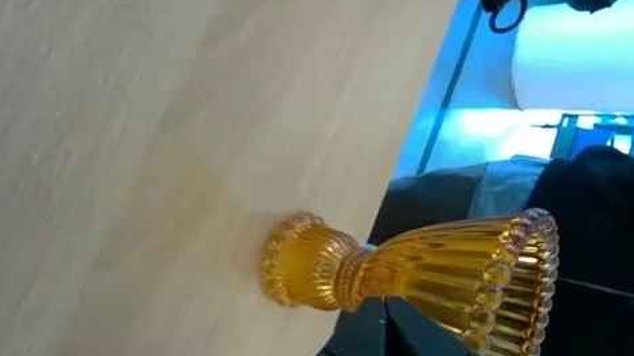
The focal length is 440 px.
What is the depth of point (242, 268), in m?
0.157
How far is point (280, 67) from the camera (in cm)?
15.1
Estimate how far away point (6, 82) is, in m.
0.093
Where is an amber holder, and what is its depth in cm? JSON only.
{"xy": [472, 268], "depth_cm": 12.6}
